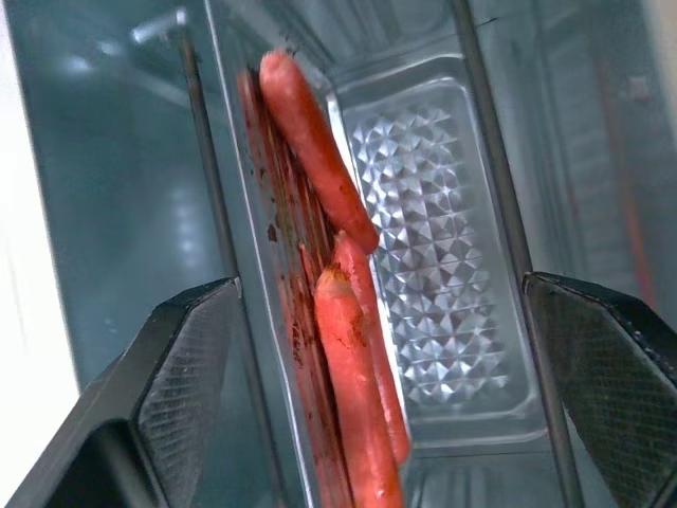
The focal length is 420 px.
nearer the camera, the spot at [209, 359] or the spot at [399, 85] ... the spot at [209, 359]
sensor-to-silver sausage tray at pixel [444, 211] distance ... 11.7 inches
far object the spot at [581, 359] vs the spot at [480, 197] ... the spot at [480, 197]
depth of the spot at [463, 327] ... 11.5 inches
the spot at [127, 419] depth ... 2.2 inches
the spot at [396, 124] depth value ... 12.2 inches
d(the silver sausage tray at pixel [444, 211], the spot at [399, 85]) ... 3.9 inches
